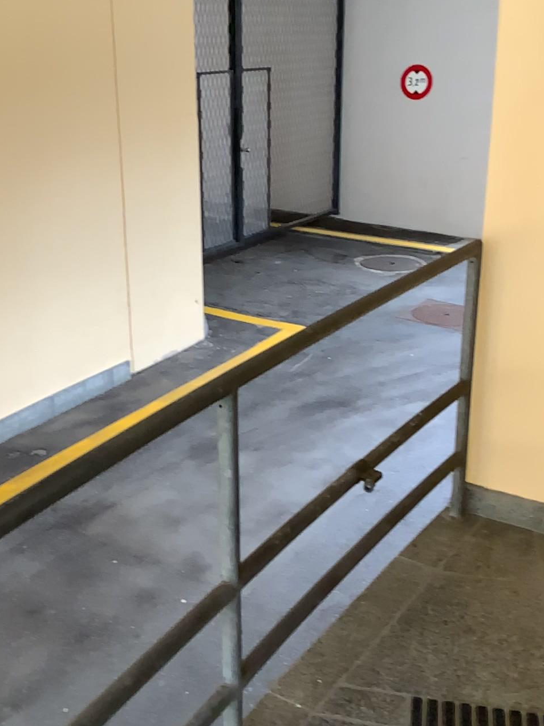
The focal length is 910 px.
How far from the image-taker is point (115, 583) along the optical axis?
13.8 feet

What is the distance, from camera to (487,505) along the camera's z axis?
3143 millimetres

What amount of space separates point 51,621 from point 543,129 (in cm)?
284

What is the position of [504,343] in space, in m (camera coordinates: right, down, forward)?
(0.74, -0.06, 2.91)

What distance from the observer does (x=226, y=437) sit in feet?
6.03

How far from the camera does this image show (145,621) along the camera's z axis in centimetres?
400

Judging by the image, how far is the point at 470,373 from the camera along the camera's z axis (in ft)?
9.84

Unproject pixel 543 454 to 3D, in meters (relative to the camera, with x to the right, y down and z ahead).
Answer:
(0.87, 0.29, 2.99)

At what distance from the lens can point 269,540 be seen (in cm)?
201

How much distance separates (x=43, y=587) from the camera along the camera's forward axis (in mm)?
4153

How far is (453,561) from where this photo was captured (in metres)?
2.86

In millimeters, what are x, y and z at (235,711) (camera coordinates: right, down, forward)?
(-84, 781, 2068)

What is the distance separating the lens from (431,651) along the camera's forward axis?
2422 millimetres
